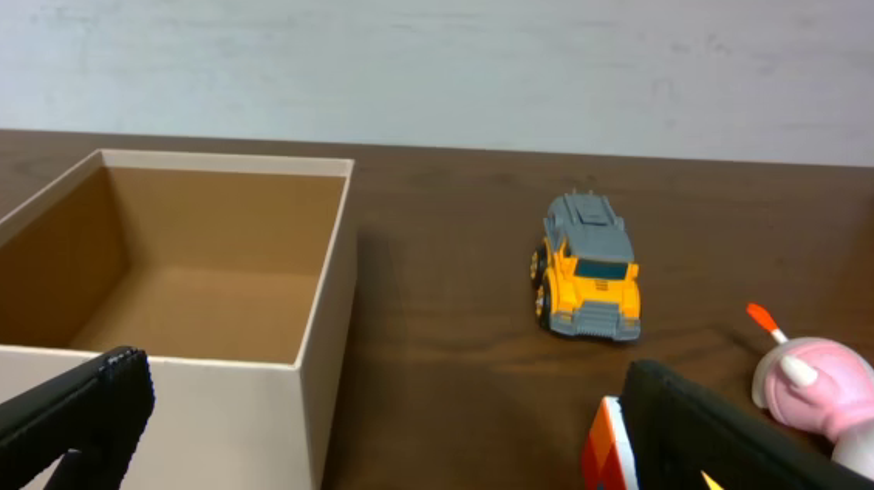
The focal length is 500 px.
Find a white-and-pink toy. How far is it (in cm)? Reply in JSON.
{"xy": [817, 384], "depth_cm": 25.8}
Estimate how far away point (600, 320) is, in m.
0.319
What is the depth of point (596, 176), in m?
0.556
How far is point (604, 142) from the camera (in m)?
0.588
